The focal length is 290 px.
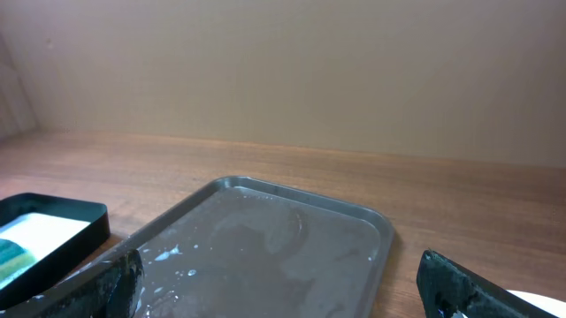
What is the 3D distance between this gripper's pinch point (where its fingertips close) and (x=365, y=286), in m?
0.248

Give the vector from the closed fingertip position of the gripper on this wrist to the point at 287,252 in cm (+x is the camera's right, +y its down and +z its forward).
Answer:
(0.9, 8.2, 25.9)

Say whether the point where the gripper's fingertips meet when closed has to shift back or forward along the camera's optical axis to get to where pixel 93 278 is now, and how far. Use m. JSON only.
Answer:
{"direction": "back", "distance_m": 0.024}

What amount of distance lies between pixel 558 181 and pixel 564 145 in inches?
3.02

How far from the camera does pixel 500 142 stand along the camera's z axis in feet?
1.763

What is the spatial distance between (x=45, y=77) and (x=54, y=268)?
2.396 feet

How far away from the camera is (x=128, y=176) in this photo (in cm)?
56.2

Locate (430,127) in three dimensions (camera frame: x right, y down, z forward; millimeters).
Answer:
(296, -60, 563)

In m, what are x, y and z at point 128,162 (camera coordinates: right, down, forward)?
(-0.329, 0.011, 0.619)

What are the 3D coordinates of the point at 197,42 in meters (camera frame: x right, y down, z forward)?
(-0.182, -0.253, 0.628)

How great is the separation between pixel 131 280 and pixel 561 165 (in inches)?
28.11

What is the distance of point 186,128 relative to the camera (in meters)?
0.737

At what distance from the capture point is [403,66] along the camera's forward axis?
1.741ft

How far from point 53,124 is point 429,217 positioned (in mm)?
1044

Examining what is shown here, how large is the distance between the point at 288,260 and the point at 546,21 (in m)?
0.537

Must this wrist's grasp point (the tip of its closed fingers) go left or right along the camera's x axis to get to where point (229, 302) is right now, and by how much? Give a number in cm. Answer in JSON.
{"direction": "left", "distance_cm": 5.2}

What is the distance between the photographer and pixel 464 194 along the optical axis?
457 millimetres

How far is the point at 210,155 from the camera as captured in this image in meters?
0.636

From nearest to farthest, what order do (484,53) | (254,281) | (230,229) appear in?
(254,281), (230,229), (484,53)

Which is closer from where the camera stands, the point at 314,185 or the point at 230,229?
the point at 230,229

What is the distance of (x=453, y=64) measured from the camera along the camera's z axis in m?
0.506

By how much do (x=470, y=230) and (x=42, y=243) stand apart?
572 mm

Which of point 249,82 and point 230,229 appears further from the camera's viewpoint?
point 249,82

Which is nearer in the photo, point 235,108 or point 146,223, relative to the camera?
point 146,223

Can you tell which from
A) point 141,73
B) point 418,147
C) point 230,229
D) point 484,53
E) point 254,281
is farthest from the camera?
point 141,73

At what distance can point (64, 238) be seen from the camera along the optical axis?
38.8 centimetres

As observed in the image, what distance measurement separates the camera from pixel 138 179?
0.545 m
